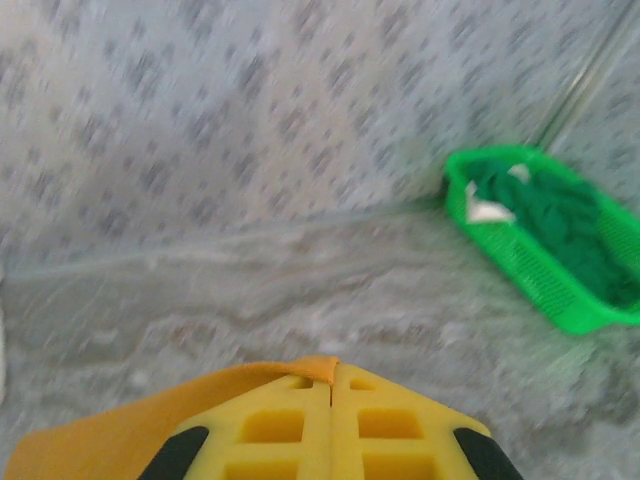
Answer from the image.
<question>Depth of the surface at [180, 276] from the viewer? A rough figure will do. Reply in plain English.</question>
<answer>I'd say 511 mm.</answer>
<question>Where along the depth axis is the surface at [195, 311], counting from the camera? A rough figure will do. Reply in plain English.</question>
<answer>The depth is 479 mm.</answer>
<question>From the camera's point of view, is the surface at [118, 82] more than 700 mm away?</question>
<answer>No</answer>
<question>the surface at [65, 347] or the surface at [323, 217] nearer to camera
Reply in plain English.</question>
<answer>The nearer one is the surface at [65, 347].</answer>
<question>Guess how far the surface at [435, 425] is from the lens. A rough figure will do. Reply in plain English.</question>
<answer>Its depth is about 63 mm.</answer>
